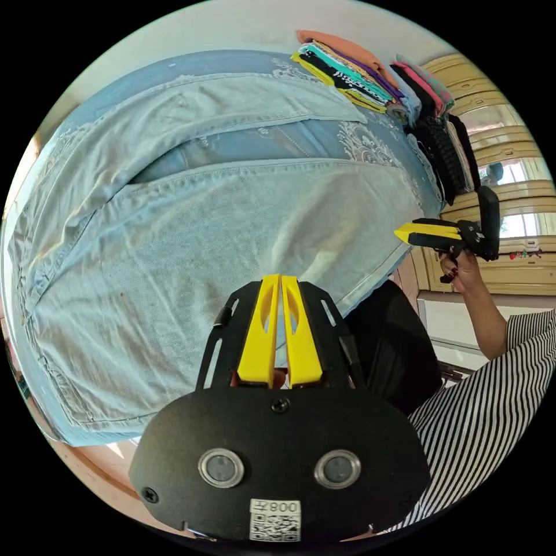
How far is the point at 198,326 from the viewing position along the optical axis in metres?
0.20

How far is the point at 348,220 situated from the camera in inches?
11.37

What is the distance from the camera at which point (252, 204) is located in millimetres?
218

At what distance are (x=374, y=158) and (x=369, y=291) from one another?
0.42 meters

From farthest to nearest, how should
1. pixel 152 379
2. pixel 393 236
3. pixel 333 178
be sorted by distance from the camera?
pixel 393 236 > pixel 333 178 > pixel 152 379

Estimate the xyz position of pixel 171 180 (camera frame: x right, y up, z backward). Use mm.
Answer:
(-167, 154, -185)

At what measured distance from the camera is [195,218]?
197 millimetres

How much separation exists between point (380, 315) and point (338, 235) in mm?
231

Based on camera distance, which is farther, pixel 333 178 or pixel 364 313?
pixel 364 313

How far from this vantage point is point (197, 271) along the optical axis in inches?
7.67

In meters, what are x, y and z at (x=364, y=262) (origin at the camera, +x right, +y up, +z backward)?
(0.166, 0.041, -0.301)

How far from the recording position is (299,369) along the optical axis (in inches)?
2.56

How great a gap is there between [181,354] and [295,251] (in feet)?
0.73

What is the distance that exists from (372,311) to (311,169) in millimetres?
344

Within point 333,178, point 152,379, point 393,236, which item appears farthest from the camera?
point 393,236

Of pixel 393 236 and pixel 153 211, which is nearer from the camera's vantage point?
pixel 153 211

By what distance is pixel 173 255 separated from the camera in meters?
0.18

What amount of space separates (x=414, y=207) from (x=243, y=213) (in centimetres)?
57.6

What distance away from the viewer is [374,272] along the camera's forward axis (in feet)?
1.02

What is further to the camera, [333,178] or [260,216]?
[333,178]

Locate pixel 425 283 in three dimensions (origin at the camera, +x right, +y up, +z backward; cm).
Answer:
(164.6, -1.4, -141.8)

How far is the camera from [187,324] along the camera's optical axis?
19.1 centimetres

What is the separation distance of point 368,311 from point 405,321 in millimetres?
104
